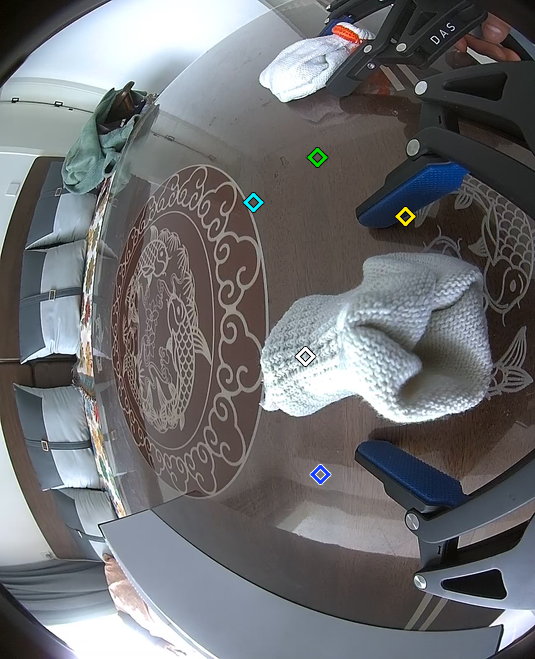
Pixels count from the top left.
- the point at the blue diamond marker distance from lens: 13.0 centimeters
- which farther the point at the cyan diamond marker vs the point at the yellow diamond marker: the point at the cyan diamond marker
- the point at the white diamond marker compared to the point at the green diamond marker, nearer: the point at the white diamond marker
